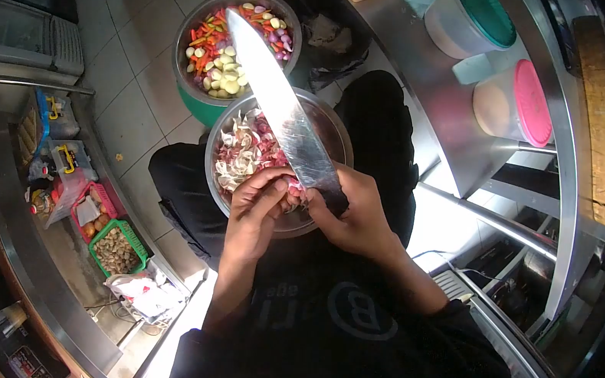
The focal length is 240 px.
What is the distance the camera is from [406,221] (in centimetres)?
44.5

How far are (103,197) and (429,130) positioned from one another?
4.514ft

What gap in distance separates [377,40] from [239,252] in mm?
714

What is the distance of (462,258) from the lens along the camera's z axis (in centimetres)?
119.6

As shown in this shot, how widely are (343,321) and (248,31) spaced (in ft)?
1.026

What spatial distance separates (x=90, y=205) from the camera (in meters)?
0.772

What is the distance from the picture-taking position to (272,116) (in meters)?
0.218

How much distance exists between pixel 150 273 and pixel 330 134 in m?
1.022

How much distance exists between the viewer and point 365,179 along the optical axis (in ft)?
0.864

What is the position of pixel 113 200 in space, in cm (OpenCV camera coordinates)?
(-89.9, 6.9, 85.7)

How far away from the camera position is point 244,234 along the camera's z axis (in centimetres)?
29.1

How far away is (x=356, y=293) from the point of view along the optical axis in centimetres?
31.1

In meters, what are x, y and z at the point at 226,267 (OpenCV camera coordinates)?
(-0.107, 0.114, 0.312)

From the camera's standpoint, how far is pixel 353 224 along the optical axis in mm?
267

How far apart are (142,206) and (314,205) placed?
121.2cm

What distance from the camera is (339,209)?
30.6 centimetres

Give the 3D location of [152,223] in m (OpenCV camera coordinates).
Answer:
(-0.835, 0.207, 1.119)
